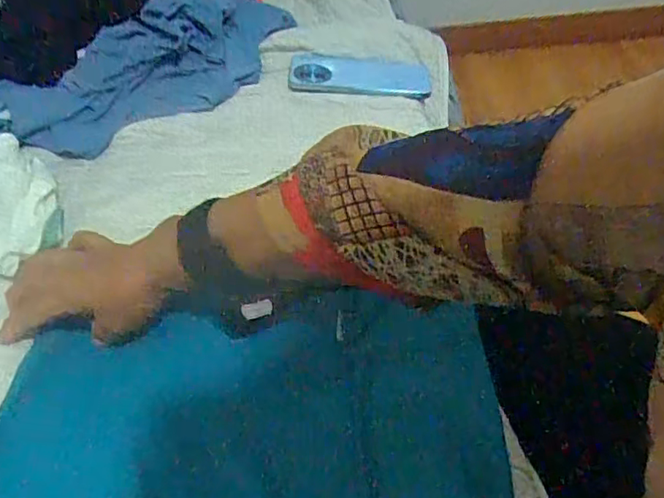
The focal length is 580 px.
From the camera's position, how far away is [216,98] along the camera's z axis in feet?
2.265

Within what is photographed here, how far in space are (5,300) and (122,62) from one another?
315mm

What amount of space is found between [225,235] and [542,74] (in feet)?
1.722

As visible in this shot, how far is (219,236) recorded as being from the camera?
0.376m

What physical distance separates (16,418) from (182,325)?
0.117 metres

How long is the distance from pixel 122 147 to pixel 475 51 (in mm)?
410

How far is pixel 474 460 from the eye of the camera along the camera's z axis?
1.278 feet

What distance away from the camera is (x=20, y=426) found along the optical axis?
38.3 centimetres

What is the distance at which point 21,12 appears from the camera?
69.8 centimetres

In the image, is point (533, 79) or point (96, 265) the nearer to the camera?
point (96, 265)

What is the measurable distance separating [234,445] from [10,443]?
0.139m

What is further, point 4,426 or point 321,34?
point 321,34

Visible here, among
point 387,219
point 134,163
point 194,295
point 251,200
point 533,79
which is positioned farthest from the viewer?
point 533,79

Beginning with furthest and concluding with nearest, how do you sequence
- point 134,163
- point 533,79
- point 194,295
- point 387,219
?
point 533,79
point 134,163
point 194,295
point 387,219

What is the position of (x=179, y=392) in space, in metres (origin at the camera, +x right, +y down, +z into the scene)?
(-0.107, 0.101, 0.409)

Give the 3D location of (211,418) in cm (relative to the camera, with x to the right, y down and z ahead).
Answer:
(-8.3, 11.8, 40.4)

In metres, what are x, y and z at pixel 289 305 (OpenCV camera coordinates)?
(-0.031, 0.042, 0.425)

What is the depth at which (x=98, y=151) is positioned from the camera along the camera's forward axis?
63.8cm

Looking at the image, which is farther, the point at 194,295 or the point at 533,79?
the point at 533,79

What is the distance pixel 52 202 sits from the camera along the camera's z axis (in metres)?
0.560

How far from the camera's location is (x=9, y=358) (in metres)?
0.445

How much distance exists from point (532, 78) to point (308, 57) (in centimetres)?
28.1

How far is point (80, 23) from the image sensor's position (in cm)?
74.6
